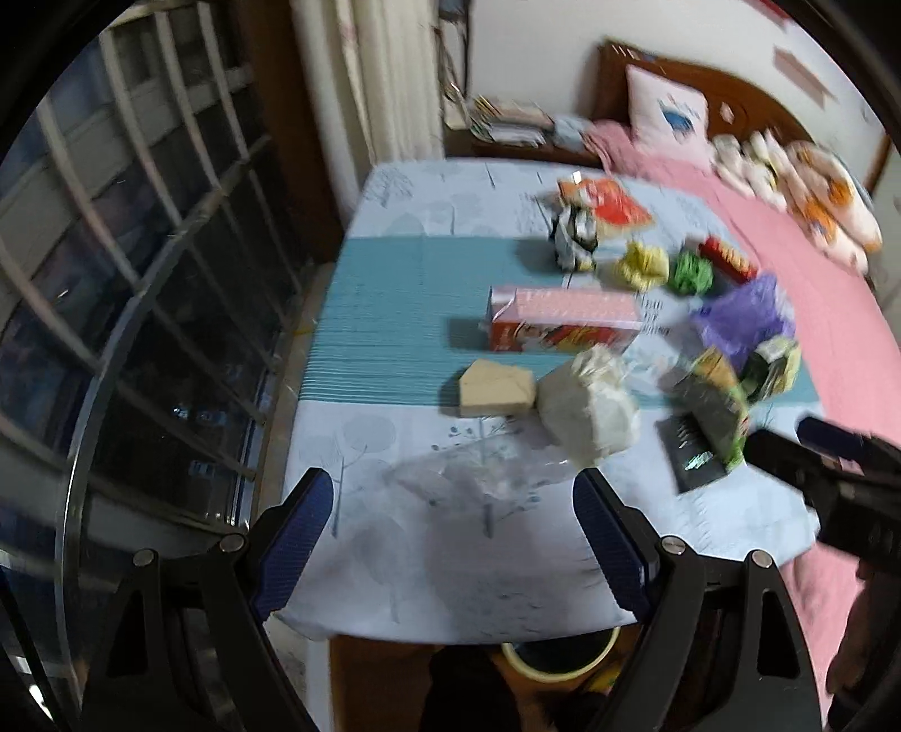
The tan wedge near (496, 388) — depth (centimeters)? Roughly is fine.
27
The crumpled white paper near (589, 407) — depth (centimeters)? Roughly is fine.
22
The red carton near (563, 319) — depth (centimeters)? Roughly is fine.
27
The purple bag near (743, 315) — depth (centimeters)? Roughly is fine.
27
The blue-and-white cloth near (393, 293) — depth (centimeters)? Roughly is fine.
35
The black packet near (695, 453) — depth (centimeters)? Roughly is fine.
25
